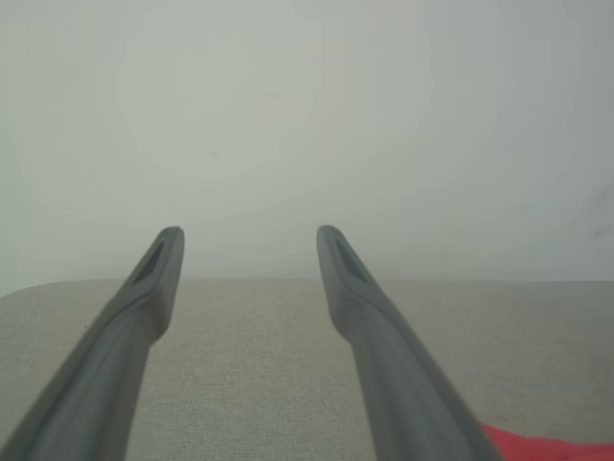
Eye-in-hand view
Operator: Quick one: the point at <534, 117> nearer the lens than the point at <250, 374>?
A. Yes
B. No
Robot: B
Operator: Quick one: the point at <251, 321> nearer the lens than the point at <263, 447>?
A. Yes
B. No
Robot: B
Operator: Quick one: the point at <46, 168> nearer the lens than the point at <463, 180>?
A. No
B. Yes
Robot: B
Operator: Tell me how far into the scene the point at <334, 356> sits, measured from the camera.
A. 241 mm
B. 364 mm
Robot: B
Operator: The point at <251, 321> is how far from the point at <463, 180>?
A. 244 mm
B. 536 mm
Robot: B
